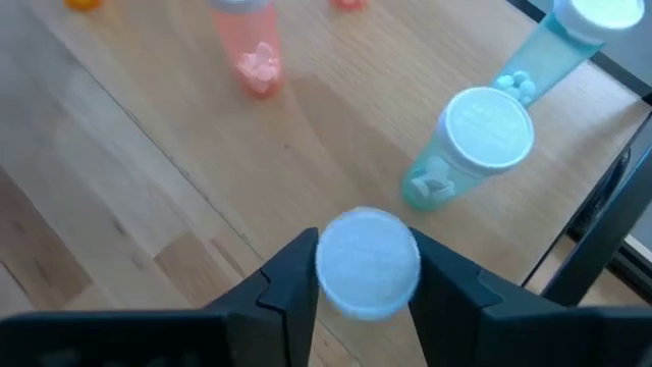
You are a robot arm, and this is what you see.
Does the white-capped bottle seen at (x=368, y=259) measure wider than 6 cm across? no
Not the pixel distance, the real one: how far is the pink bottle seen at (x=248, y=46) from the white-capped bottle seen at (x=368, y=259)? about 10.5 cm
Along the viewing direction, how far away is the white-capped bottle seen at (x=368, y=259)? about 8.0 cm
